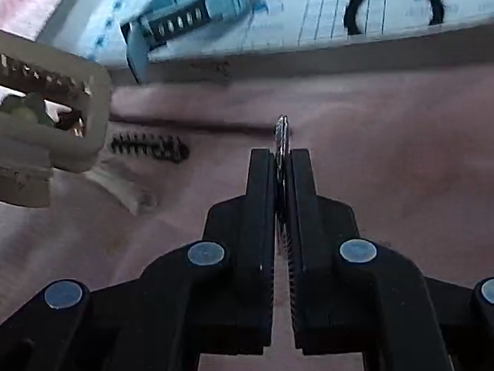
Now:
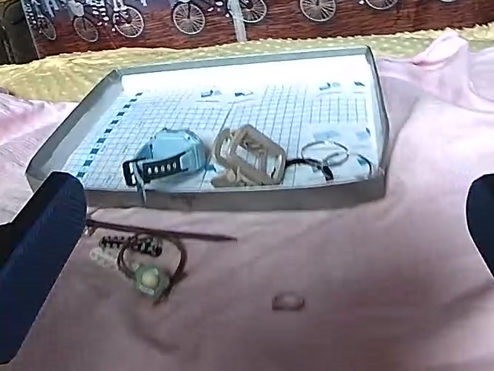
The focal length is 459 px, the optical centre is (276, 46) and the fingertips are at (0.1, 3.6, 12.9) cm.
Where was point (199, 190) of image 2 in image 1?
[237, 50]
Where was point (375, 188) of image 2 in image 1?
out of view
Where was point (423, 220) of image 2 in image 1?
out of view
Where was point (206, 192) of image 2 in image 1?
[245, 52]
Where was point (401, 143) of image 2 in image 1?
out of view
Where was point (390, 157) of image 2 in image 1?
out of view
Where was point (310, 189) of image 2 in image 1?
[412, 39]
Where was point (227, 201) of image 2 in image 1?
[282, 64]
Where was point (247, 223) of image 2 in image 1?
[316, 96]
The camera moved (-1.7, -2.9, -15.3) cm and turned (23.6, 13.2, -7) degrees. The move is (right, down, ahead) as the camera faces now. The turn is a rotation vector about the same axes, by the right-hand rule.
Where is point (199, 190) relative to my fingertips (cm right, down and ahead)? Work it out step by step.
Match in image 1: (237, 50)
Lens distortion: small
With the camera's turn undone = (237, 50) rotated by (-23.6, -13.2, 7) degrees = (103, 244)
Shift in x = 103 - 199 = -96 px
Pixels from centre = 103 - 276 = -173 px
Depth = (focal length * move right - pixels from centre * move ahead) / shift = (459 * (-1.7) - (-173) * (-15.3)) / (-96) = (-780.3 - 2646.9) / (-96) = -3427.2 / (-96) = 35.7 cm
Right of the camera ≈ -6.3 cm
Down from the camera ≈ 11.7 cm
Offset = (right, down, depth) - fingertips = (-6.3, 11.7, 35.7) - (0.1, 3.6, 12.9) = (-6.4, 8.1, 22.8) cm
Between the fingers? no
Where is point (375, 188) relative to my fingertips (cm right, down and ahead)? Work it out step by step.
Match in image 1: out of view, so can't triangulate
Estimated depth ≈ 33.6 cm
Right of the camera ≈ 7.6 cm
Down from the camera ≈ 10.9 cm
Offset = (right, down, depth) - fingertips = (7.6, 10.9, 33.6) - (0.1, 3.6, 12.9) = (7.5, 7.3, 20.7) cm
Between the fingers? no
